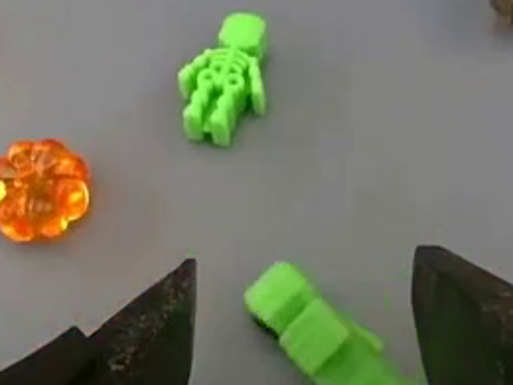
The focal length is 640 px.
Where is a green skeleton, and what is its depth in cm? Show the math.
Location: (219, 79)
Edge pixels: (178, 77), (263, 79)
Size in the image = √((263 - 178)² + (79 - 77)²) = 85 px
Physical size ≈ 2.0 cm
Distance from the camera = focal length · physical size / size in the image = 640 · 2.0 / 85 = 15.1 cm
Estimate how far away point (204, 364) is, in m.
0.12
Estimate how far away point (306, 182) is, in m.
0.14
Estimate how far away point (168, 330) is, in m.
0.08
